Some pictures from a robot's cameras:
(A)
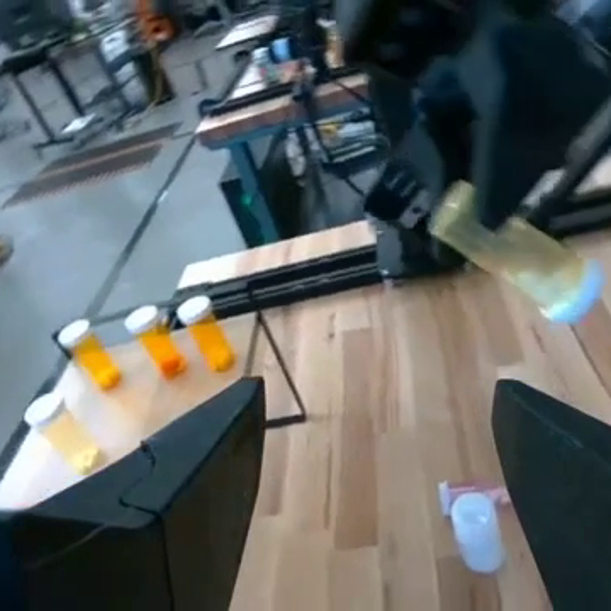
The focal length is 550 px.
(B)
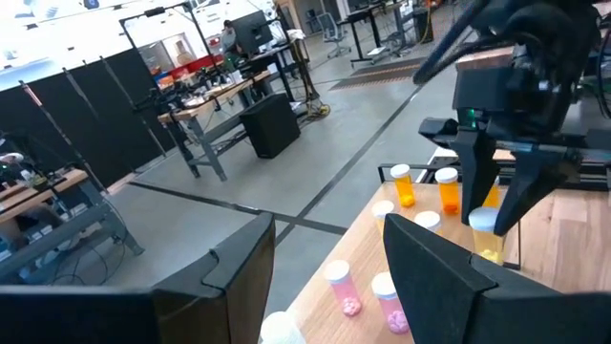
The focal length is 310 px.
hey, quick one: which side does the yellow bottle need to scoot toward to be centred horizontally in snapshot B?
left

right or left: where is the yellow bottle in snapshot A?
left

